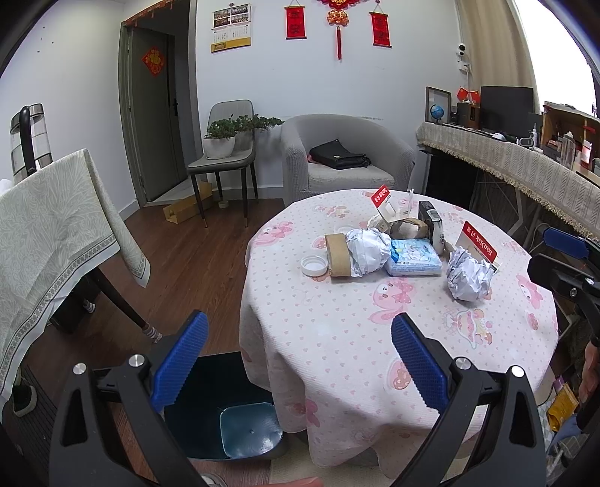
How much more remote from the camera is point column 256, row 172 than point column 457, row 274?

The front-to-back separation from point column 457, row 274 back to point column 256, row 172 is 1.54 metres.

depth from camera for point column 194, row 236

The z-distance from the camera to point column 194, row 236 is 1.39 metres.

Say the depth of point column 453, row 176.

The depth of point column 453, row 176 is 1.34 metres.

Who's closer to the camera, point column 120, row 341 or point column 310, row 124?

In the depth comparison of point column 120, row 341 and point column 310, row 124, the closer one is point column 120, row 341.

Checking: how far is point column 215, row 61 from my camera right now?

In this image, the depth of point column 215, row 61 is roughly 1.24 metres.

